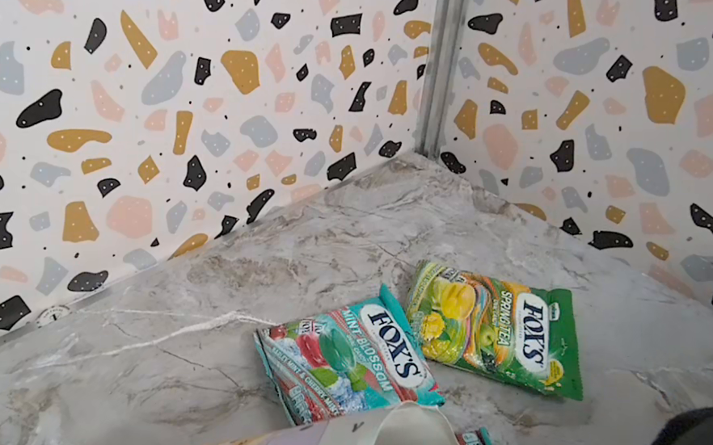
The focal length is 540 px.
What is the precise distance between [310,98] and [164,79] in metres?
0.215

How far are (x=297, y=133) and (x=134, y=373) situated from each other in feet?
1.218

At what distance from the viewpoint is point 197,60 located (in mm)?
584

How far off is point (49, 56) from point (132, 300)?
0.254 metres

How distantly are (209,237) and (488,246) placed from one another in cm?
35.2

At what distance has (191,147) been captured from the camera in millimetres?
623

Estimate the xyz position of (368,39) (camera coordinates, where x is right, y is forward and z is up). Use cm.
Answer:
(0.6, 75.3, 22.3)

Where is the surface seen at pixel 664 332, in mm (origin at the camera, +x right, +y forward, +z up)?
(304, 624, -108)

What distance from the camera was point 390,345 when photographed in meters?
0.524

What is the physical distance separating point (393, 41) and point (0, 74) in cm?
51.1

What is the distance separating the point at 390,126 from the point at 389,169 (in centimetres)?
6.5

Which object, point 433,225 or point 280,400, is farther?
point 433,225

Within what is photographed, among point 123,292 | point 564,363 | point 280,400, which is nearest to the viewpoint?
point 280,400

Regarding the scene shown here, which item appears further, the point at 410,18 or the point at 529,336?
the point at 410,18

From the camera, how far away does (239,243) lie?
673 mm

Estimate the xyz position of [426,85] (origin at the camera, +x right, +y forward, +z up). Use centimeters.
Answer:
(9.4, 87.9, 19.1)

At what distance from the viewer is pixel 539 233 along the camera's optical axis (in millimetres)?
740

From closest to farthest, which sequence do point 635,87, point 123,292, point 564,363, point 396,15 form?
point 564,363 < point 123,292 < point 635,87 < point 396,15

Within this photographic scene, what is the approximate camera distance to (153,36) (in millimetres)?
536

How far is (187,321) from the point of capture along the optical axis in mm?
559

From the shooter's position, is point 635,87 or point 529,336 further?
point 635,87

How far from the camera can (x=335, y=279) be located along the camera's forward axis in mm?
636

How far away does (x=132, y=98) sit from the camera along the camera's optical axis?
0.546 m
